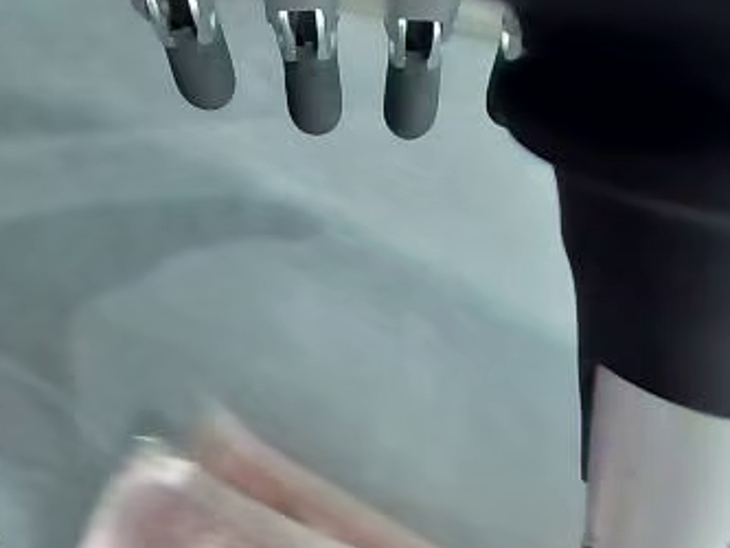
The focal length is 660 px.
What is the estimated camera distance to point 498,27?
0.192 metres

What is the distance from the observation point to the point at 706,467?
0.059 meters

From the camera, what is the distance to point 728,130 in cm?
4.3

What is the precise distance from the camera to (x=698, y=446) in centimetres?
5.9

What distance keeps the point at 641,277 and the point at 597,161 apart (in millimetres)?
11

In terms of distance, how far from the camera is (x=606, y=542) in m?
0.072

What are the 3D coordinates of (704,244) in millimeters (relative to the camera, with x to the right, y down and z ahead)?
(26, -2, 48)

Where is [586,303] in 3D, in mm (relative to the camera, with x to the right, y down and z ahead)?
(21, 3, 61)

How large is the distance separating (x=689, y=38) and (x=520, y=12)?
1.4cm

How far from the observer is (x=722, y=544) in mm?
63

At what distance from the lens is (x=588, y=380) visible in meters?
0.067

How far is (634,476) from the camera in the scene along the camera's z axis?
0.065 meters

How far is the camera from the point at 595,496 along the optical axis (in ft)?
0.235

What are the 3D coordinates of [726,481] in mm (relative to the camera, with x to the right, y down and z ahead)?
(33, 19, 59)
